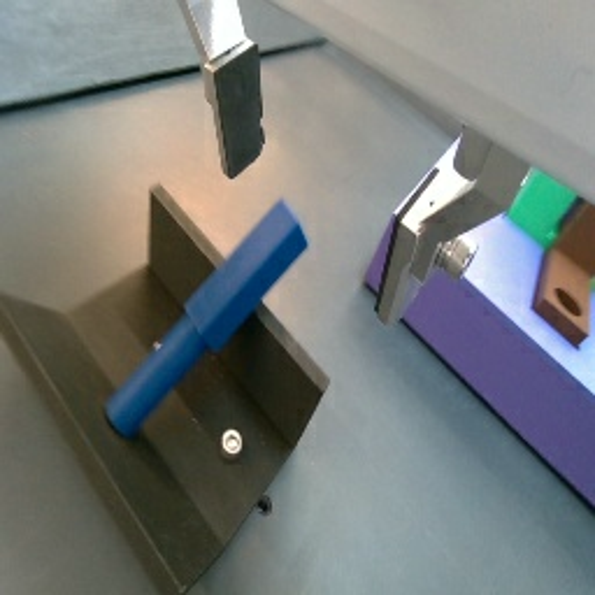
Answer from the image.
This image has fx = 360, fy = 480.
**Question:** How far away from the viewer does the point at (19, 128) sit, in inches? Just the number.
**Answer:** 10.0

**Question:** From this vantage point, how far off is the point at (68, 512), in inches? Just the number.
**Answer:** 5.9

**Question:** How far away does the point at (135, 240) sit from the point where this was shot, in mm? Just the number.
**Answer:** 235

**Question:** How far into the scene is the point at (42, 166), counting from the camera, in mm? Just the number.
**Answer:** 243

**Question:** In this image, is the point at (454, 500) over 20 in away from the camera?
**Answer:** no

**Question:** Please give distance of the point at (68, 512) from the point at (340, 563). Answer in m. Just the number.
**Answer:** 0.122

